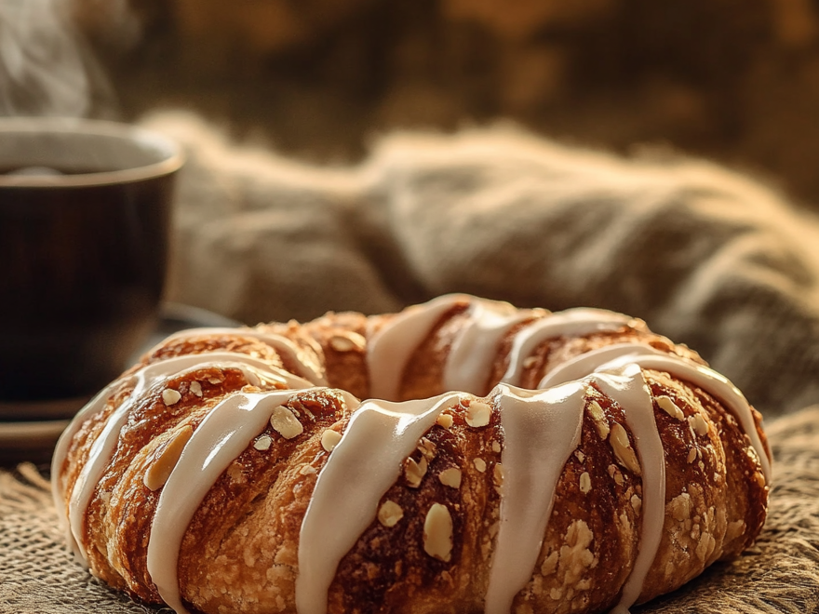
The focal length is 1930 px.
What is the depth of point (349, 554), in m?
0.468
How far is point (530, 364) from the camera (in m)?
0.551
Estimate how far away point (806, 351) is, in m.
0.683
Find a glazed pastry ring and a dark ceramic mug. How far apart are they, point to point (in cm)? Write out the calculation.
Glazed pastry ring: at (412, 474), depth ≈ 47.1 cm
Dark ceramic mug: at (18, 254), depth ≈ 62.8 cm
Offset across the image ≈ 12.9 cm
Depth offset = 62.8 − 47.1 = 15.7 cm
Distance = √(offset across the image² + depth offset²) = √(12.9² + 15.7²) = 20.3 cm
